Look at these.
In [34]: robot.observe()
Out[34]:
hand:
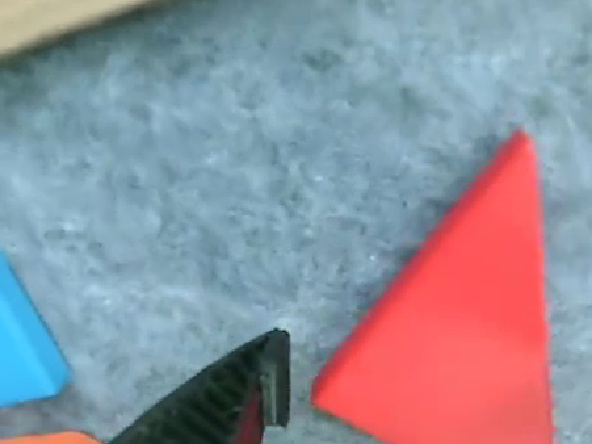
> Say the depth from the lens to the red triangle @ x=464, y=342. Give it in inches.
4.4
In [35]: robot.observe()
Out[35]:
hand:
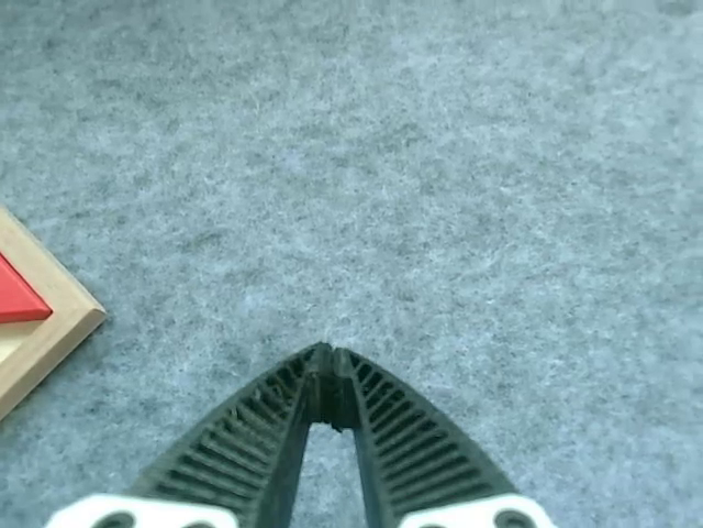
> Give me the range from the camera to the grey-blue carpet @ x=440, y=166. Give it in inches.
7.0
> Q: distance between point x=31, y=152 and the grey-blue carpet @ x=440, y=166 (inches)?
6.3
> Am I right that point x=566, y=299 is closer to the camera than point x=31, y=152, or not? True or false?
True
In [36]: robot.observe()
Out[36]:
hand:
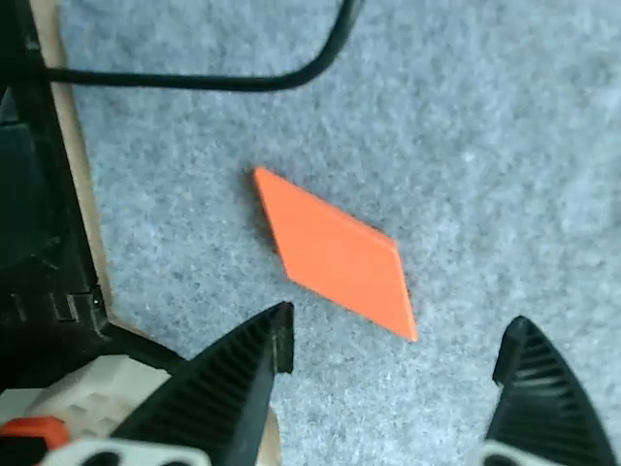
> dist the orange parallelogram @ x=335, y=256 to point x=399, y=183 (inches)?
1.1
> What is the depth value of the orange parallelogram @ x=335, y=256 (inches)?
5.0
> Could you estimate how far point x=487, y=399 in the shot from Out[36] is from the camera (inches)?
6.2
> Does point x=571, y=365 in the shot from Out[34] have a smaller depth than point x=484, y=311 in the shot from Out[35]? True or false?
True
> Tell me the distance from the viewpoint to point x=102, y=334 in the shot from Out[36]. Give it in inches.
5.6
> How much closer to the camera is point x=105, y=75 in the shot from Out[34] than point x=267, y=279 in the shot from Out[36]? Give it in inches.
1.2
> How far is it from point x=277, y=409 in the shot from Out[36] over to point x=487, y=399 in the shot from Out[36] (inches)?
3.0
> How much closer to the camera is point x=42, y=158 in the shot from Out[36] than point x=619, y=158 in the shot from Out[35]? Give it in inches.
1.9
